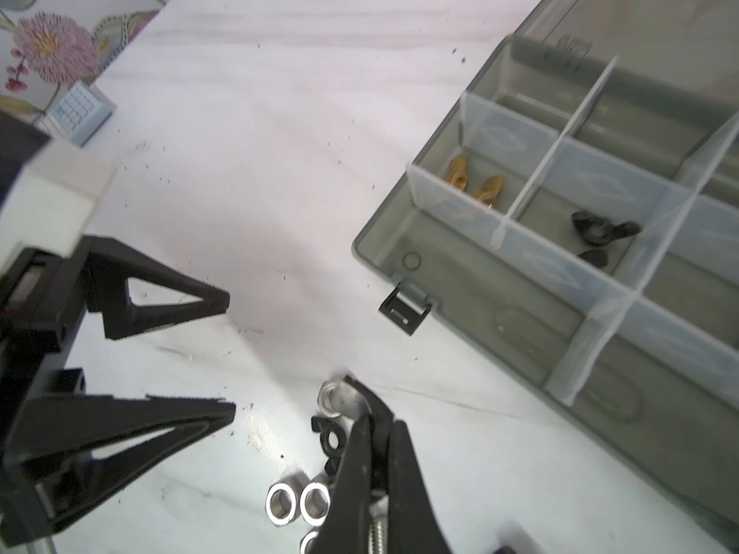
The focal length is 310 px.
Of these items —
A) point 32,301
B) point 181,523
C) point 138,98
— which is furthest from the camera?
point 138,98

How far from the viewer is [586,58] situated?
202 millimetres

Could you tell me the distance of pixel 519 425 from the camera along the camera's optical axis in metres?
0.20

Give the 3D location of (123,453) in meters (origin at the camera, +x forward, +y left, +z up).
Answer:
(0.155, 0.118, -0.079)

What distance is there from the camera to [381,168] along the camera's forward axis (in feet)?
0.92

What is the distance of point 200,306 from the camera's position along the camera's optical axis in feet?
0.73

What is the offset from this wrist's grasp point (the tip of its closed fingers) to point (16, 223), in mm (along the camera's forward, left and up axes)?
(8, 118, 63)

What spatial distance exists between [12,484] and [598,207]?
0.32 meters

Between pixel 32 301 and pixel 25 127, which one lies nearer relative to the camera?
pixel 25 127

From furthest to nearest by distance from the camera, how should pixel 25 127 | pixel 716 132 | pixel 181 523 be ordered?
pixel 181 523
pixel 716 132
pixel 25 127

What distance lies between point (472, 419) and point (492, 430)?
0.044 feet

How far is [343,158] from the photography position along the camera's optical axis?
0.29 meters

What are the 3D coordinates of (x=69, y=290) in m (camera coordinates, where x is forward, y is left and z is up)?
(0.157, 0.148, -0.006)

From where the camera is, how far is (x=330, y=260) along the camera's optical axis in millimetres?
270

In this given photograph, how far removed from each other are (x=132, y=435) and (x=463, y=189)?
0.797 ft

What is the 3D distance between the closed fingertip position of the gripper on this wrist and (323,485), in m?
0.15

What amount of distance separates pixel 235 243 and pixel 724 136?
0.36 m

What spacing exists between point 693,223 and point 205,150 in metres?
0.42

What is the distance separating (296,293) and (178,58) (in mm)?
367

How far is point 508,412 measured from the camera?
0.680ft

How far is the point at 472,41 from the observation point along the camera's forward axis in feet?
0.95

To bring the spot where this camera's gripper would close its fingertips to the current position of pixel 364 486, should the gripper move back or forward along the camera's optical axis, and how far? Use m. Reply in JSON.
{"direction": "back", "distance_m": 0.027}

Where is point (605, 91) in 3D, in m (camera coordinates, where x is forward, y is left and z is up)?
(0.208, -0.165, 0.122)

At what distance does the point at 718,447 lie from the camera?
17.4 cm

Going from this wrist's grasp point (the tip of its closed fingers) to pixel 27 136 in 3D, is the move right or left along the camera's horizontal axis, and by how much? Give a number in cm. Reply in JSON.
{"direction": "left", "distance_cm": 11.7}

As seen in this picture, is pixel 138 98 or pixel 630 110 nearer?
pixel 630 110

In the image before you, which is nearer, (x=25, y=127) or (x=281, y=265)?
(x=25, y=127)
